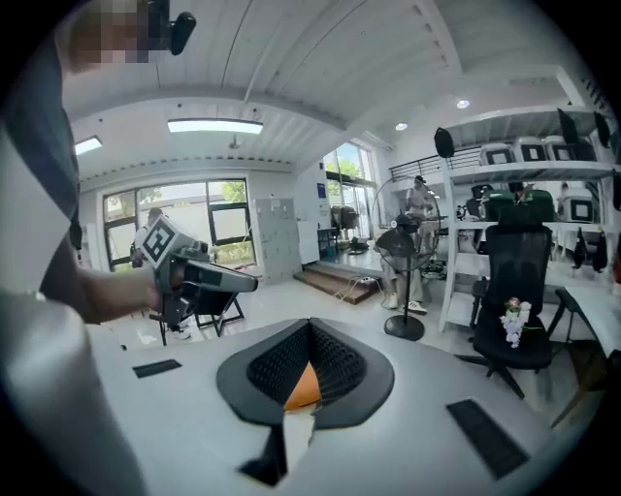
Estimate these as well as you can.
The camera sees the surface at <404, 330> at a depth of 1.18 meters.
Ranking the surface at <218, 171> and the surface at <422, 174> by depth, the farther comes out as the surface at <422, 174>.
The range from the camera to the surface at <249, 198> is 3.31 meters.
